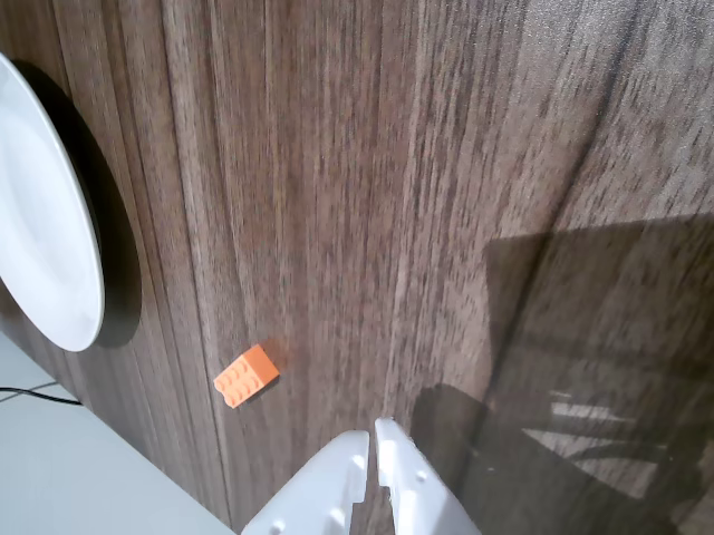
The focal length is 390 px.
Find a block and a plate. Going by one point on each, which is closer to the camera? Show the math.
Block: at (251, 372), depth ≈ 17.1 cm
Plate: at (50, 266), depth ≈ 28.8 cm
Comparison: 17.1 < 28.8
Answer: block
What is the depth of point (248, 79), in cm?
13.1
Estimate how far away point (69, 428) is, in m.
0.388
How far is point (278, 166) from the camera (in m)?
0.136
